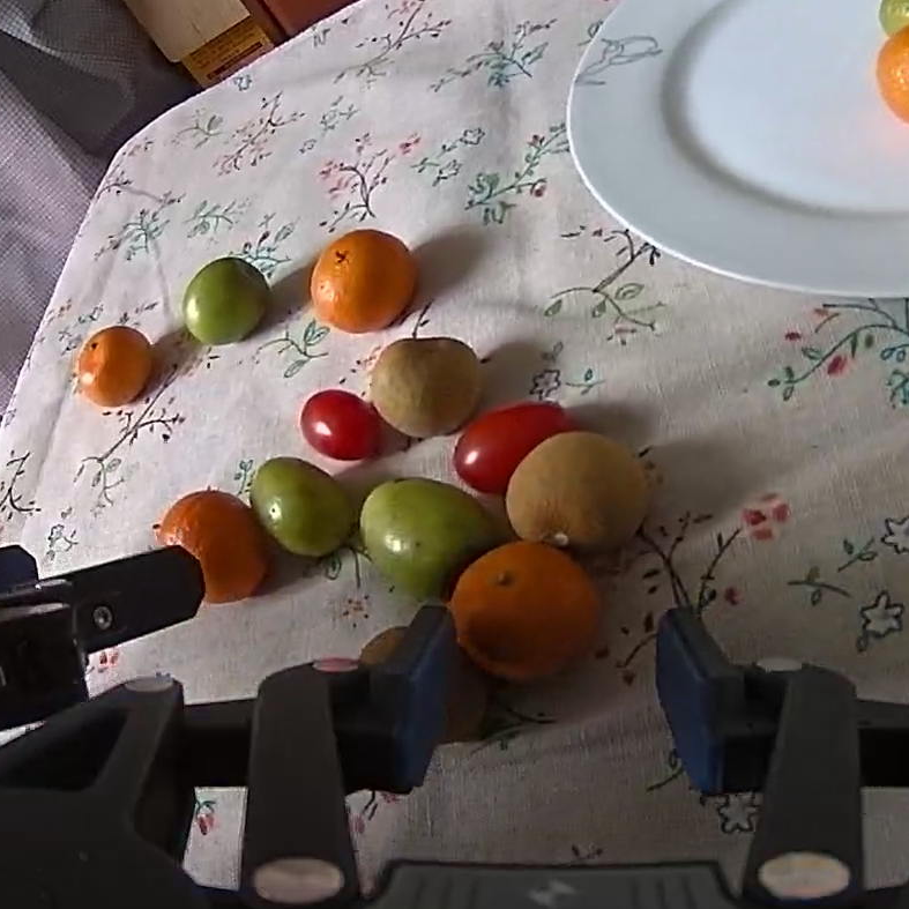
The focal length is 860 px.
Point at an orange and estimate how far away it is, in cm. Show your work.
Location: (524, 609)
Edges: (494, 549), (557, 674)
Span in pixels = sqrt((557 - 494)^2 + (674 - 549)^2) = 140 px
Actual span: about 2.9 cm
Depth = focal length * actual span / span in pixels = 860 * 2.9 / 140 = 17.8 cm
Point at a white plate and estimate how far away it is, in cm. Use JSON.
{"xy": [794, 158], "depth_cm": 23.0}
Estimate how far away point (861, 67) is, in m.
0.24
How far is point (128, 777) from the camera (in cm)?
6.7
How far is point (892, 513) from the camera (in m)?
0.17
